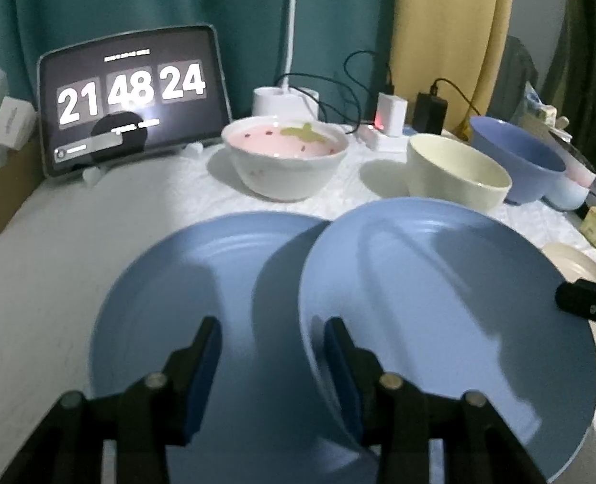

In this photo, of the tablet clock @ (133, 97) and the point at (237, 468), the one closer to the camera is the point at (237, 468).
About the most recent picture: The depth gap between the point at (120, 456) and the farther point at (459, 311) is 118 millimeters.
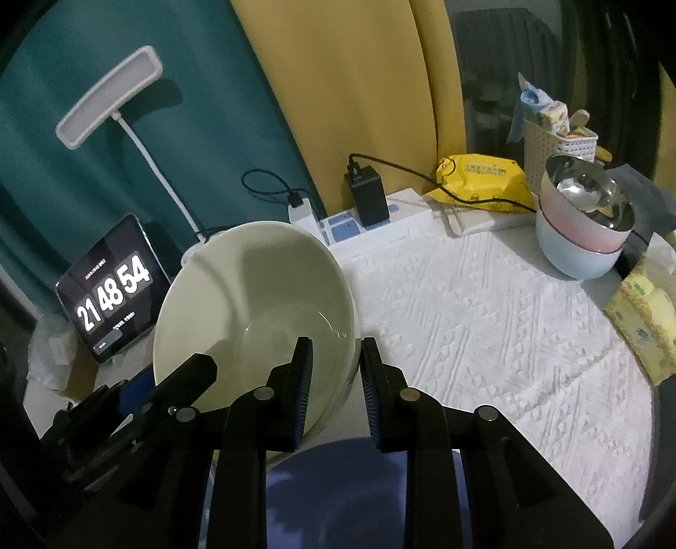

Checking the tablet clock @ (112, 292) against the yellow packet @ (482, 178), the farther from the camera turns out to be the tablet clock.
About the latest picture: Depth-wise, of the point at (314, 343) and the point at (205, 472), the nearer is the point at (205, 472).
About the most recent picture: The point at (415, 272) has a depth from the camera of 291 millimeters.
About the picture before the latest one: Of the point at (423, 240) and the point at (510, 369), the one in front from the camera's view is the point at (510, 369).
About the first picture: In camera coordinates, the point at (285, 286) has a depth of 190 millimeters.
